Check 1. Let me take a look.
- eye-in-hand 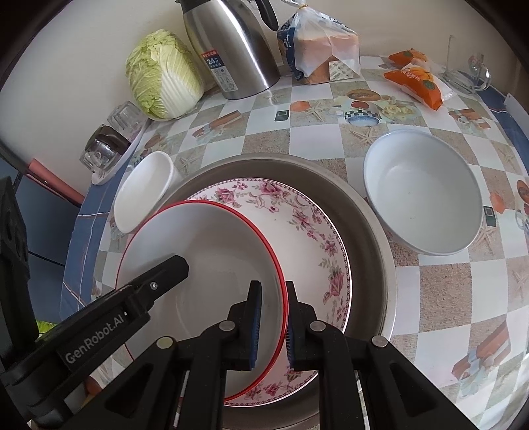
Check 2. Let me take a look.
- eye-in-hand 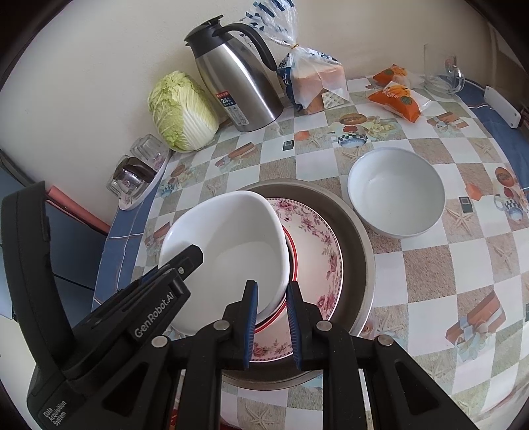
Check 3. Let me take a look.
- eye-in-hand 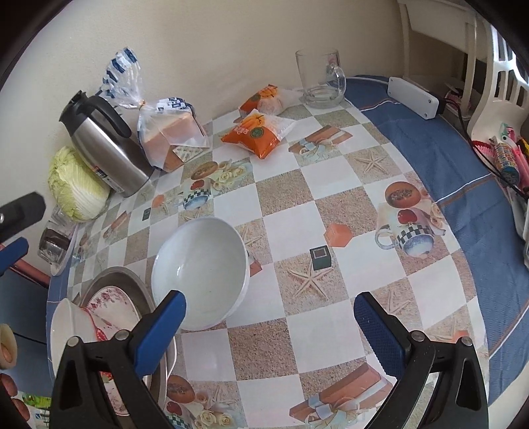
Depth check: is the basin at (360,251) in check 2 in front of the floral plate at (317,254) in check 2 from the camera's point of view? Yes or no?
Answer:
yes
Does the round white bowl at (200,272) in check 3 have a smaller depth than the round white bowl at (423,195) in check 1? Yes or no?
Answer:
no
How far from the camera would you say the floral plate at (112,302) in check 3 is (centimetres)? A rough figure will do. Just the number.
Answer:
22
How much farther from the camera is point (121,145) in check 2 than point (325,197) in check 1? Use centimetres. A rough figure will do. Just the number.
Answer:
46
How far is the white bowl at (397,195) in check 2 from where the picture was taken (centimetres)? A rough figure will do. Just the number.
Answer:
21
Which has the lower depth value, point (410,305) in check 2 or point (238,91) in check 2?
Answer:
point (410,305) in check 2
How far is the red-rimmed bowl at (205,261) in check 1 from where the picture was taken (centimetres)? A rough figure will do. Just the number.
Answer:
15
